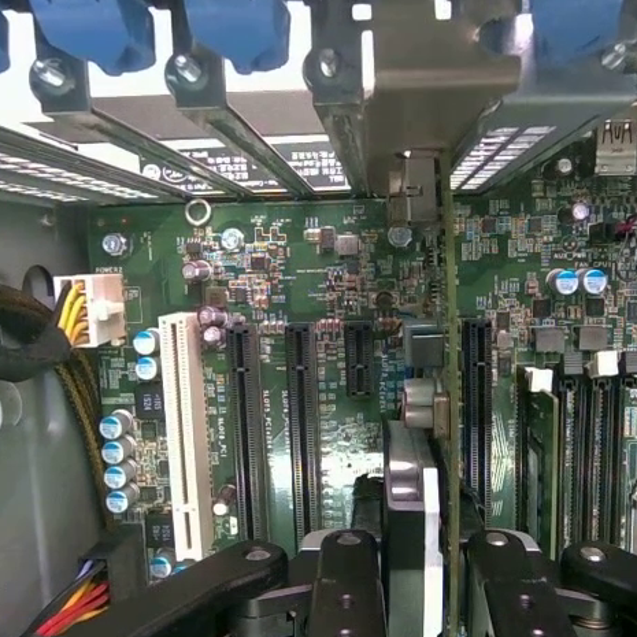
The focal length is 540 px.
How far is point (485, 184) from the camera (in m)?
0.165
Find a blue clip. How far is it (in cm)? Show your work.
Pixel: (236, 22)
Opposite edges: (189, 32), (289, 32)
Size in pixels = 289 - 189 = 100 px
True size ~ 1.3 cm
Depth = focal length * true size / size in pixels = 540 * 1.3 / 100 = 7.0 cm
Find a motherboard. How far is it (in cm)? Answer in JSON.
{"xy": [313, 263], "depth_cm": 18.8}
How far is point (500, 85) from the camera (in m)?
0.077
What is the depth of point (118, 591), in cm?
18.1
